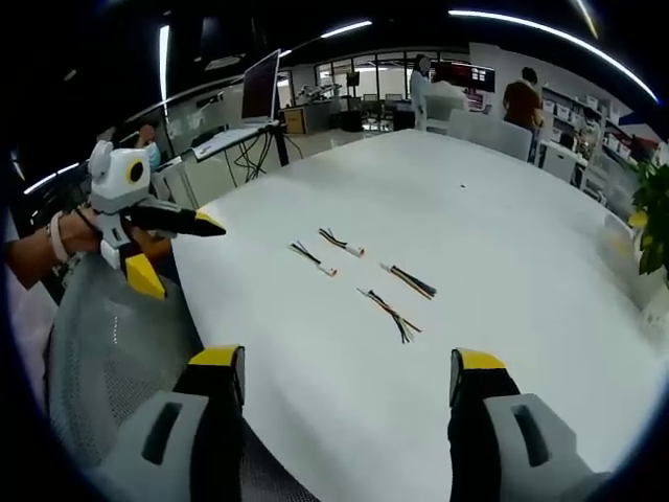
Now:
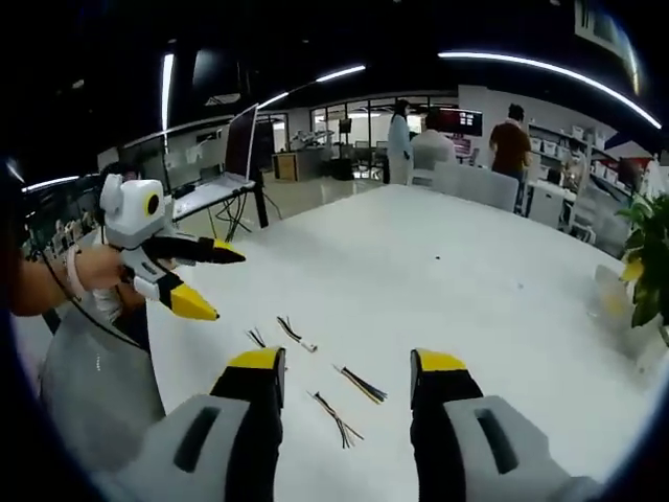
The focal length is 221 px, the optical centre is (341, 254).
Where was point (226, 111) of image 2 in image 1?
[227, 73]
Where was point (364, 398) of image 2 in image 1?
[416, 294]
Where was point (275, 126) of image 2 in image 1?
[279, 83]
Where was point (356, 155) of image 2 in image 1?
[365, 107]
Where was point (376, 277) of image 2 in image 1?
[408, 198]
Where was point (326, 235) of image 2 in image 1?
[353, 167]
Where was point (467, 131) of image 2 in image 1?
[480, 86]
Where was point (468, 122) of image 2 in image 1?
[481, 78]
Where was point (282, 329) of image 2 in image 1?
[326, 239]
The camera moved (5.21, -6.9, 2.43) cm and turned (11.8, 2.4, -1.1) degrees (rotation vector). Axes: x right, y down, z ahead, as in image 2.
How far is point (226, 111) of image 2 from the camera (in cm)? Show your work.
Same point in image 1: (227, 73)
Lens distortion: too large to triangulate
Depth by eye ~ 431.7 cm
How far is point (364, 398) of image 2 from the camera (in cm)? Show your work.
Same point in image 1: (416, 294)
Lens distortion: too large to triangulate
Depth by eye ~ 22.1 cm
